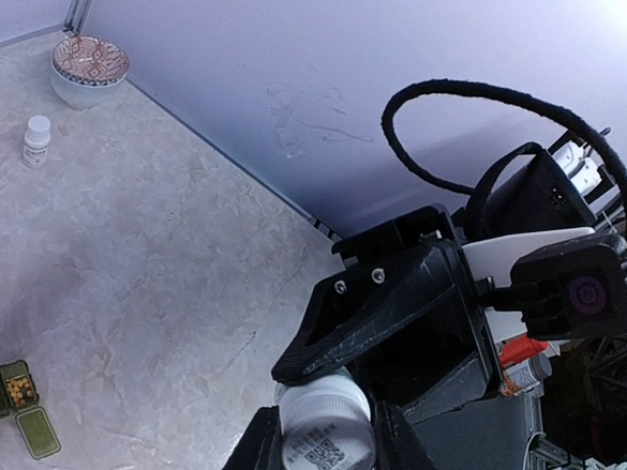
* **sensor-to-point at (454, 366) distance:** 0.135 meters
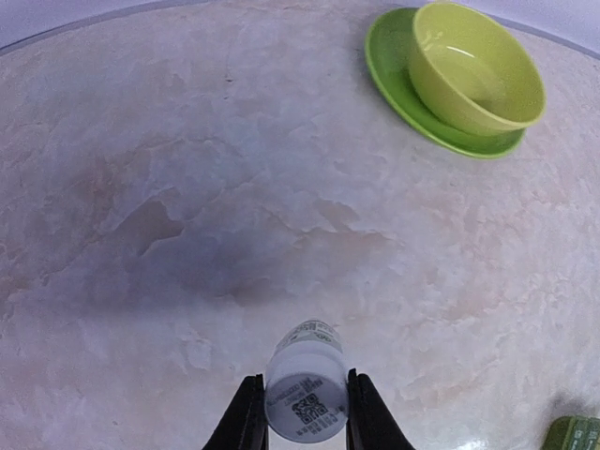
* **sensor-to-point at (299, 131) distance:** 0.208 meters
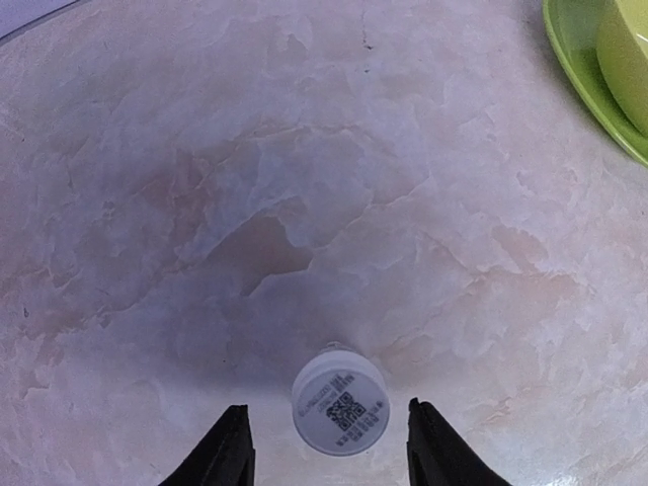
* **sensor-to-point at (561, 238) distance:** 0.139 meters
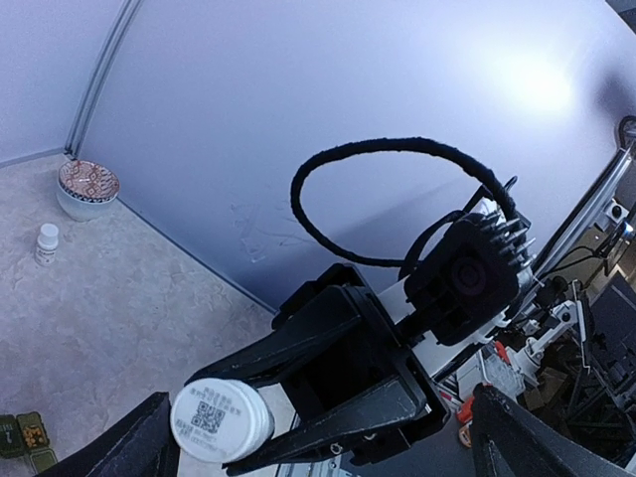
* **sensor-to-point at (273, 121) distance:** 0.634 meters
